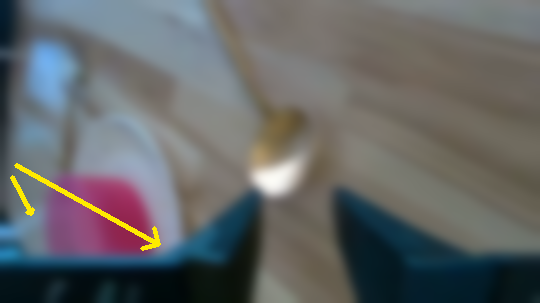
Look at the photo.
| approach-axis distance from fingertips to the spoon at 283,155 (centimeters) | 5.4 |
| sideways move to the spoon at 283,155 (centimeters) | left: 0.5 |
